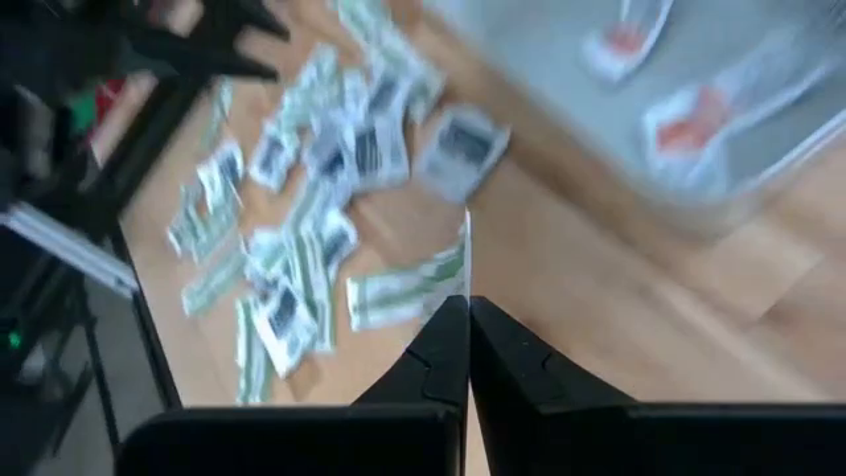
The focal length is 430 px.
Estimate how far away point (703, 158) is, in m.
0.194
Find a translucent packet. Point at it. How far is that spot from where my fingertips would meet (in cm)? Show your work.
Where the fingertips would meet: pixel (472, 310), depth: about 10.9 cm
Translucent packet: pixel (465, 150), depth: about 26.7 cm
Forward = object depth - fingertip depth = 26.7 - 10.9 = 15.8 cm
Right of the fingertips: about 1.2 cm
Down from the fingertips: about -7.3 cm
Total distance = sqrt(forward^2 + right^2 + down^2) = sqrt(15.8^2 + 1.2^2 + (-7.3)^2) = 17.4 cm
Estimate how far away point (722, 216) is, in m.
0.191
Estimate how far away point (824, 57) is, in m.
0.178
